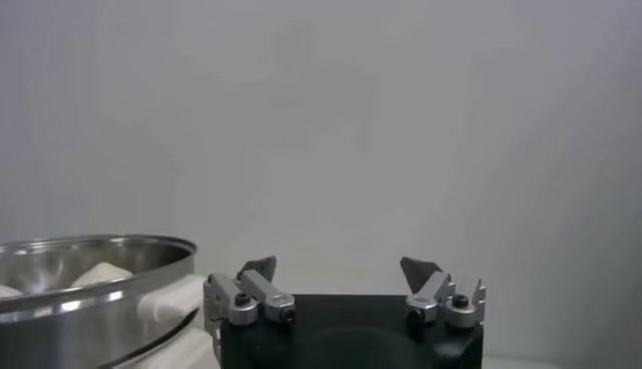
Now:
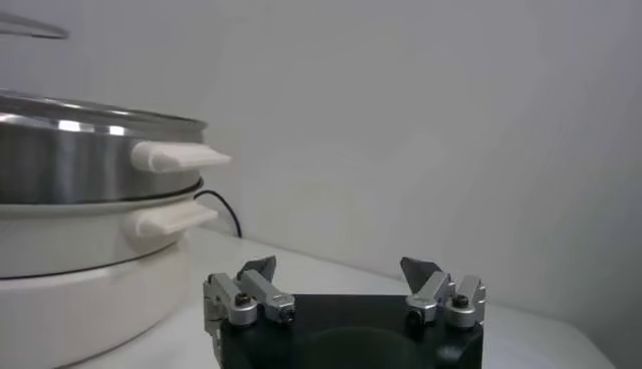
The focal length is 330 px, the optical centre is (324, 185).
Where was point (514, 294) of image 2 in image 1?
[502, 344]
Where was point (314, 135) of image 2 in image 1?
[292, 223]
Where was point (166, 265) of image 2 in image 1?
out of view
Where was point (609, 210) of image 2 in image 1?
[563, 253]
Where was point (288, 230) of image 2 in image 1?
hidden
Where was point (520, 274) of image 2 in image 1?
[503, 324]
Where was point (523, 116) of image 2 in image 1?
[474, 183]
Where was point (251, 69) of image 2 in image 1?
[224, 170]
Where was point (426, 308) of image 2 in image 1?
on the gripper
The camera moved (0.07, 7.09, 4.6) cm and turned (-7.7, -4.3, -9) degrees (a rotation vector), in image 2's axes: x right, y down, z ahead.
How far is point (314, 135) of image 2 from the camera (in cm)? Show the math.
Same point in image 1: (292, 223)
Lens distortion: small
With the camera's turn undone = (292, 223) rotated by (7.7, 4.3, 9) degrees = (315, 175)
Parallax in y = 175 − 135 = 40 px
Pixels from centre = 175 − 185 = -10 px
Depth = (focal length × move down − pixels from centre × move ahead) / parallax = (330 × 7.09 − (-10) × 4.6) / 40 = (2339.7 − (-46)) / 40 = 2385.7 / 40 = 59.6 cm
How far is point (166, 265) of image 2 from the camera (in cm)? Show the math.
Same point in image 1: out of view, so can't triangulate
Estimated depth ≈ 33.4 cm
